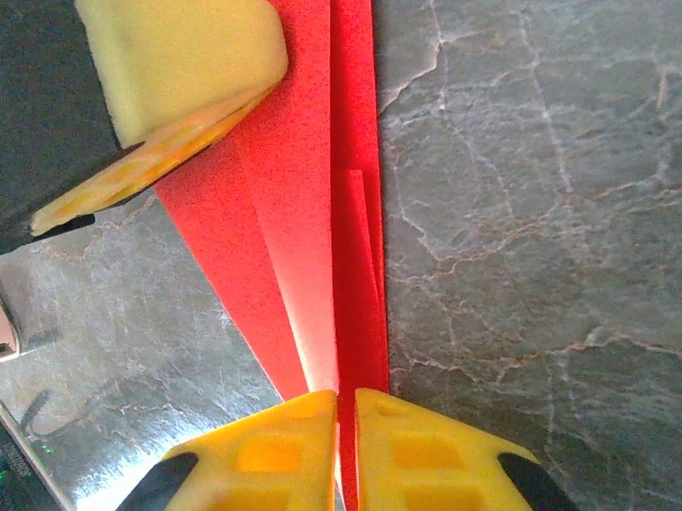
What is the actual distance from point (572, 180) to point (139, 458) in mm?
217

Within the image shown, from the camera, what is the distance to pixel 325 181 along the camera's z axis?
3.74 inches

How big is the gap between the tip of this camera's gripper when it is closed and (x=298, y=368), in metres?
0.026

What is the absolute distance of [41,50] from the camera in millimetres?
63

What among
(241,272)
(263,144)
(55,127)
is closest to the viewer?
(55,127)

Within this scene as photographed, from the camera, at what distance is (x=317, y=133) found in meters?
0.093

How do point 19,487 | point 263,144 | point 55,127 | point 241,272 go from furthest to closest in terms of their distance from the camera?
point 19,487 → point 241,272 → point 263,144 → point 55,127

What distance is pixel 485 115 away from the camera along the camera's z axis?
0.075 metres

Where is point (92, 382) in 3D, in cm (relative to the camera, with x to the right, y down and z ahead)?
(-13.3, 6.9, 21.6)

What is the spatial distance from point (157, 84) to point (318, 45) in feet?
0.117

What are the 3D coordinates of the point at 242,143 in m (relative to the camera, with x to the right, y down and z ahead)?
(-0.026, -0.028, 0.105)

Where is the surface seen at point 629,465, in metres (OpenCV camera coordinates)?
(0.049, 0.037, 0.071)

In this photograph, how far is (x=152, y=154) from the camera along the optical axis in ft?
0.268

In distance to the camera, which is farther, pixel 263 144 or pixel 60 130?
pixel 263 144

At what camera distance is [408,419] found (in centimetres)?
7.5

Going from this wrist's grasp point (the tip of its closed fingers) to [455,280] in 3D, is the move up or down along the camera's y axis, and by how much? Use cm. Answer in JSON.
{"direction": "up", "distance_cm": 2.9}

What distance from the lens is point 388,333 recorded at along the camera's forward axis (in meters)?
0.097

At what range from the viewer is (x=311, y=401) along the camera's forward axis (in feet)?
0.270

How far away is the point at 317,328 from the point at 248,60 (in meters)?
0.063

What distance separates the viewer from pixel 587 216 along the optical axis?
6.8cm

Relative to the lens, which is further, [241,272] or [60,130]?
[241,272]

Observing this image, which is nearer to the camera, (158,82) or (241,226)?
(158,82)

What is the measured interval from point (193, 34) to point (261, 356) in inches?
3.44

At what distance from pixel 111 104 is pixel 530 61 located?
0.226 ft

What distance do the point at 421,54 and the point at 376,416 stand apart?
0.069 metres

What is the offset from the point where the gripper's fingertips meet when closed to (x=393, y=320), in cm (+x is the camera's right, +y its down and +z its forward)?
(1.1, -1.9, 0.2)

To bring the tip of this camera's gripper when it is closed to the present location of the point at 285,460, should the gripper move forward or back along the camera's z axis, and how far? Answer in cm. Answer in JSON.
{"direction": "back", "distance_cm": 2.1}
